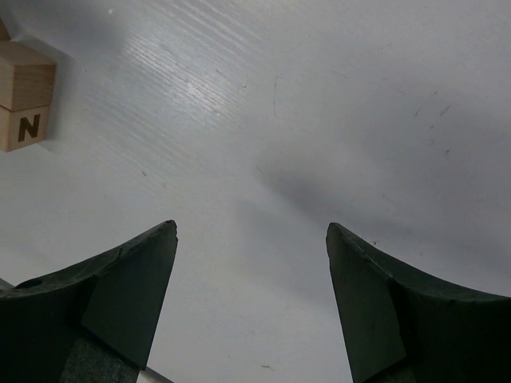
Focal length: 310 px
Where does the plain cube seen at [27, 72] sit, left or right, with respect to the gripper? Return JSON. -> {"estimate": "left"}
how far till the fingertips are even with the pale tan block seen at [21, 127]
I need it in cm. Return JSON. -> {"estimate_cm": 7.6}
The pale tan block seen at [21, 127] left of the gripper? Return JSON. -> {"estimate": true}
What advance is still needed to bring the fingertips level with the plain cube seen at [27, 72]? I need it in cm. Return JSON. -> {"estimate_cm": 8.7}
